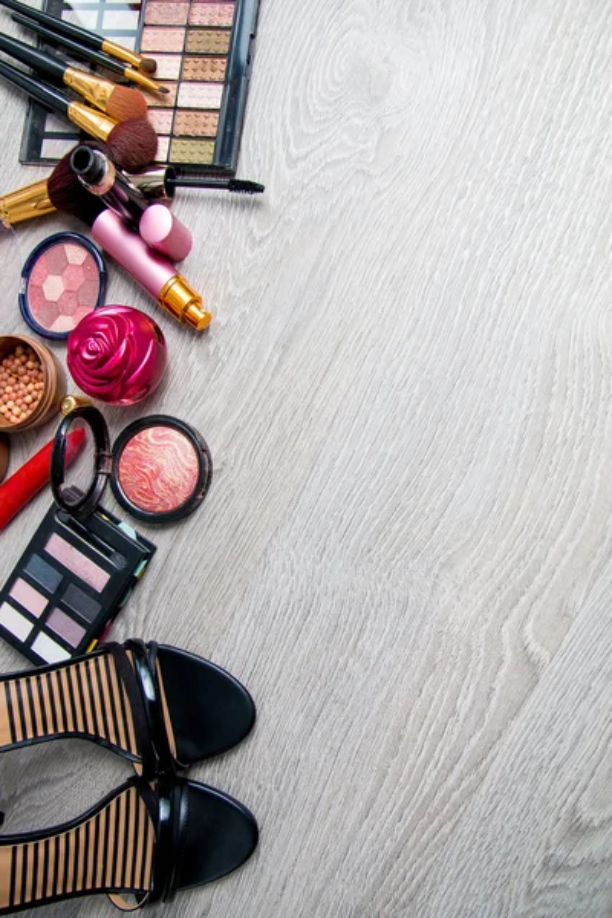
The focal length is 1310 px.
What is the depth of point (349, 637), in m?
0.878
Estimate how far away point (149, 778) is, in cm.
87.9
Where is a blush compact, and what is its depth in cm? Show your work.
Position in the image: (136, 465)
Endpoints: (52, 455), (211, 476)
Apparent size = sqrt((211 - 52)^2 + (476 - 455)^2) = 160 px
Actual size: about 11.2 cm
Distance = focal length * actual size / apparent size = 1310 * 11.2 / 160 = 91.7 cm
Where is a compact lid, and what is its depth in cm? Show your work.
Position in the image: (83, 465)
Endpoints: (75, 516), (86, 406)
Apparent size = sqrt((86 - 75)^2 + (516 - 406)^2) = 111 px
Actual size: about 7.8 cm
Distance = focal length * actual size / apparent size = 1310 * 7.8 / 111 = 92.1 cm
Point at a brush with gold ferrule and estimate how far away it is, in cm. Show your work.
Position in the image: (91, 55)
Endpoints: (11, 16), (167, 92)
Apparent size = sqrt((167 - 11)^2 + (92 - 16)^2) = 174 px
Actual size: about 12.3 cm
Distance = focal length * actual size / apparent size = 1310 * 12.3 / 174 = 92.6 cm
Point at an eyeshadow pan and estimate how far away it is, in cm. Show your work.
Position in the image: (77, 562)
Endpoints: (49, 540), (104, 585)
Apparent size = sqrt((104 - 49)^2 + (585 - 540)^2) = 71 px
Actual size: about 4.9 cm
Distance = focal length * actual size / apparent size = 1310 * 4.9 / 71 = 90.4 cm
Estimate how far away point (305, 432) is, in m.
0.899
